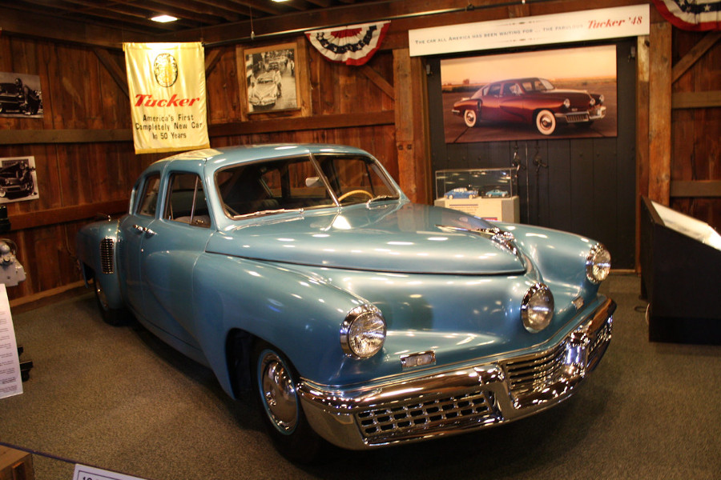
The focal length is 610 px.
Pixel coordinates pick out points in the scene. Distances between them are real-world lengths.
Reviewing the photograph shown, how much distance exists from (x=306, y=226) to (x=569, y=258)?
1.43 meters

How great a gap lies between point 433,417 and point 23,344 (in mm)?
3830

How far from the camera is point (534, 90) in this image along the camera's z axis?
610 centimetres

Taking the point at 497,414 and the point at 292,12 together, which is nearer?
the point at 497,414

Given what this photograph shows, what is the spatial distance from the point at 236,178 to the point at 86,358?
1.98m

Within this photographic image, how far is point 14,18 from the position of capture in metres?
5.92

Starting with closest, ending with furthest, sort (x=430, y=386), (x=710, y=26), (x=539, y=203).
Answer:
(x=430, y=386)
(x=710, y=26)
(x=539, y=203)

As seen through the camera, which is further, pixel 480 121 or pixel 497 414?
pixel 480 121

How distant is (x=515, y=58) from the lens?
610cm

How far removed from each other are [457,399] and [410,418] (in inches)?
8.1

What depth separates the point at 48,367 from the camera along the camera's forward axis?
14.0 feet

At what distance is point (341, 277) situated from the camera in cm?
275

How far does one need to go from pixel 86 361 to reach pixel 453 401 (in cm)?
306

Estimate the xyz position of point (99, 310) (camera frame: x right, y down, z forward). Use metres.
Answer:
(-2.40, 0.65, 5.59)

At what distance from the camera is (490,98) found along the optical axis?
20.6 feet

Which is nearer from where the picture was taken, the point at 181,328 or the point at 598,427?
the point at 598,427

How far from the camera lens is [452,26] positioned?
241 inches

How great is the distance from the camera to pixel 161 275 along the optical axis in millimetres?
3617

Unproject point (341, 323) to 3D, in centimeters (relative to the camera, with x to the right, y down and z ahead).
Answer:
(-7, 32, 230)

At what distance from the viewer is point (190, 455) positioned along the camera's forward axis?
2.92 meters

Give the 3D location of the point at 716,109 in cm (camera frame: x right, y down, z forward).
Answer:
(331, -122, 563)

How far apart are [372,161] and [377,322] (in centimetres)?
199

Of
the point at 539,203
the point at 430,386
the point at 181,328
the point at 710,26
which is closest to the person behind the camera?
the point at 430,386
